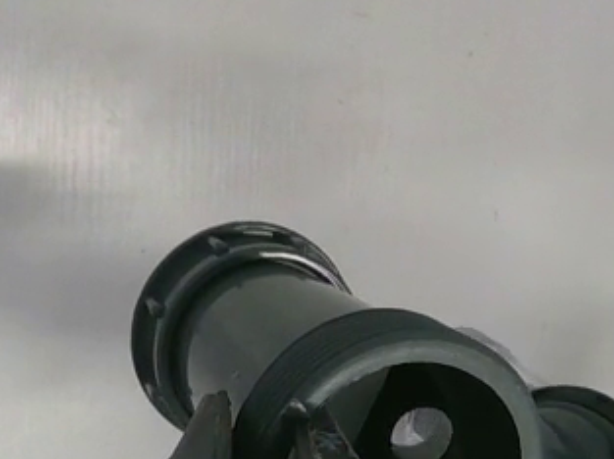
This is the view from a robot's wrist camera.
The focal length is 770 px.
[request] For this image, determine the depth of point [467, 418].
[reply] roughly 15.5 centimetres
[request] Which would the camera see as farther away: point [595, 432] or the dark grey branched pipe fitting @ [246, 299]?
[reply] point [595, 432]
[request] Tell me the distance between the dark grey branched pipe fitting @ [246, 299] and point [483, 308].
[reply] roughly 35.1 centimetres
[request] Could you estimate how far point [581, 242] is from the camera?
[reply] roughly 55.1 centimetres
